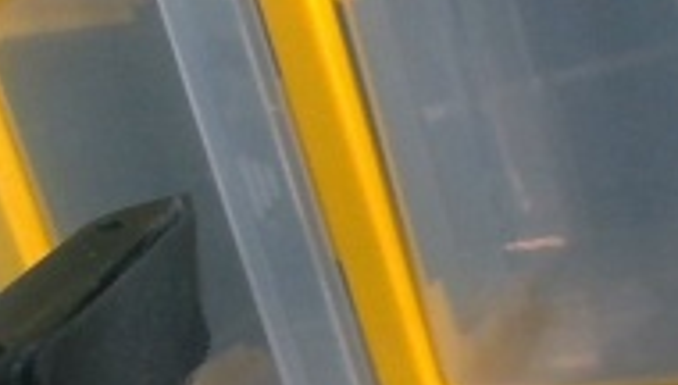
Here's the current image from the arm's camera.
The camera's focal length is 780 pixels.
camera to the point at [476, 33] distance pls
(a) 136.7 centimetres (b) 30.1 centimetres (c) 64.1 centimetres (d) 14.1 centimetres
(d)
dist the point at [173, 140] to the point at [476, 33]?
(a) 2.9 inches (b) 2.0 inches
(a)
